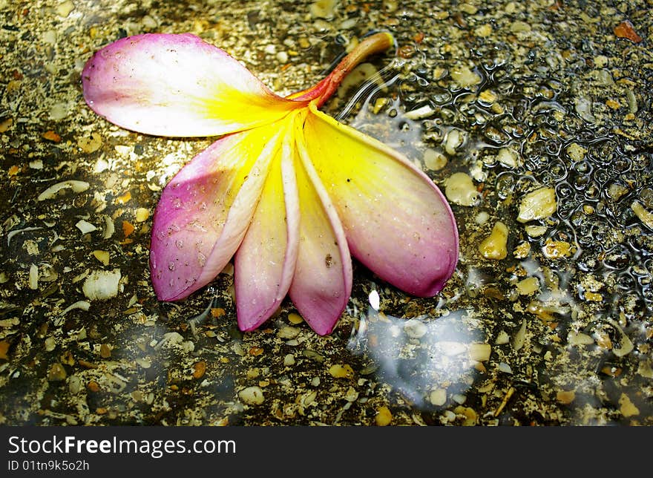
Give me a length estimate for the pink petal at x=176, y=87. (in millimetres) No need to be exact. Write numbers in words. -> Thirty-six millimetres
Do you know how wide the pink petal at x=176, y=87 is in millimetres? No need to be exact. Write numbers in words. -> Seventeen millimetres
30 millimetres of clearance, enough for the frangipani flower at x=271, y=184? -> No
